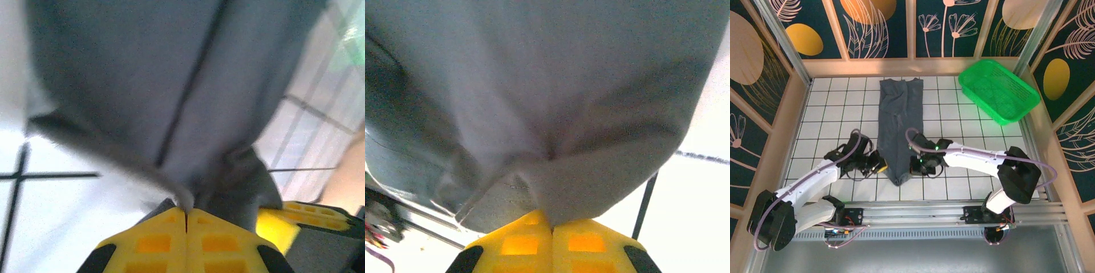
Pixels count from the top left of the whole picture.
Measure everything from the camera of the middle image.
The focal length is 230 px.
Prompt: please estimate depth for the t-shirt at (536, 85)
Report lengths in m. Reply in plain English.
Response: The t-shirt at (536, 85) has a depth from the camera of 0.129 m.

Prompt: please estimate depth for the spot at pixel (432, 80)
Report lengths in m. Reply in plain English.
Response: The spot at pixel (432, 80) has a depth from the camera of 0.166 m.

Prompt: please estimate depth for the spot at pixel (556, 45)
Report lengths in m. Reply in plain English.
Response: The spot at pixel (556, 45) has a depth from the camera of 0.116 m.

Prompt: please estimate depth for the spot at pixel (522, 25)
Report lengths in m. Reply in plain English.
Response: The spot at pixel (522, 25) has a depth from the camera of 0.118 m.

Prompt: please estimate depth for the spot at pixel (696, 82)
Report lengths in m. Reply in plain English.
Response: The spot at pixel (696, 82) has a depth from the camera of 0.095 m.

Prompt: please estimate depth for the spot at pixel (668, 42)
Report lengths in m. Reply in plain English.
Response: The spot at pixel (668, 42) has a depth from the camera of 0.098 m.

